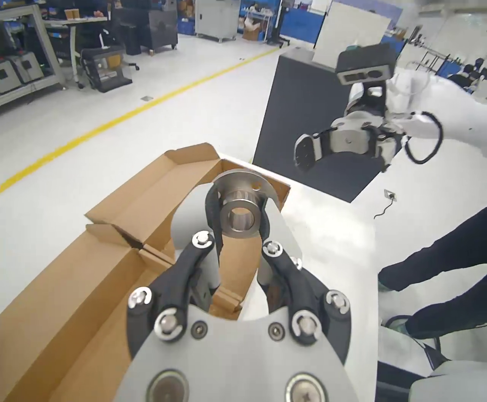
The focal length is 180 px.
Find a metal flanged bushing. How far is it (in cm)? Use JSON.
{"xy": [244, 192], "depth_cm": 12.8}
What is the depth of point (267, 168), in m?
1.35
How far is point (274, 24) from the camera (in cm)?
517.4
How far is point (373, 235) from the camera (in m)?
0.51
